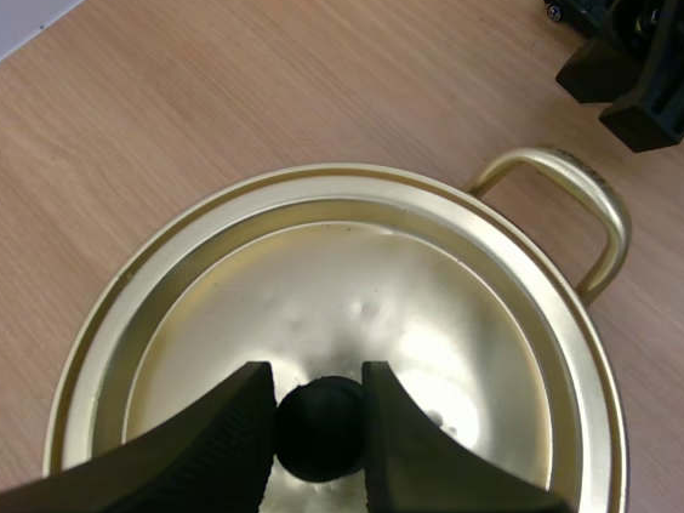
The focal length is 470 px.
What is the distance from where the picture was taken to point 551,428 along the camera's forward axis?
0.14 m

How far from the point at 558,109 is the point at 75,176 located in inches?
10.15

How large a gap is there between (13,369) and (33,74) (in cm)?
16.7

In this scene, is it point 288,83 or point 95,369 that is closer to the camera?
point 95,369

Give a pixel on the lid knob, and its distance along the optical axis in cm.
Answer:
(320,431), 12.0 cm

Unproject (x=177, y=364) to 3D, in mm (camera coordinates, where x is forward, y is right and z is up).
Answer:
(160, -55, -36)

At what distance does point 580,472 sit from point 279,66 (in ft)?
0.79

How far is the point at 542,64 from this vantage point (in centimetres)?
25.0

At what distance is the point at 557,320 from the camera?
0.460 feet

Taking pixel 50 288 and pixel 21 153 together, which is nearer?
pixel 50 288

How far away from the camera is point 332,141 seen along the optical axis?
249 millimetres

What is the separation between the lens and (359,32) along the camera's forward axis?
0.876ft

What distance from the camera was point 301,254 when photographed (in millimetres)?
163

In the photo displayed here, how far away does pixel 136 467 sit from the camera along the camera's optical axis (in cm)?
7.0

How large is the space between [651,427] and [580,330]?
97 mm

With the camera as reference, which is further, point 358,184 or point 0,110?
point 0,110

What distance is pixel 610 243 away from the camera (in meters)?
0.13

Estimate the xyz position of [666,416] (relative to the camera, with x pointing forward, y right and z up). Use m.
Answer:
(0.195, 0.141, -0.070)
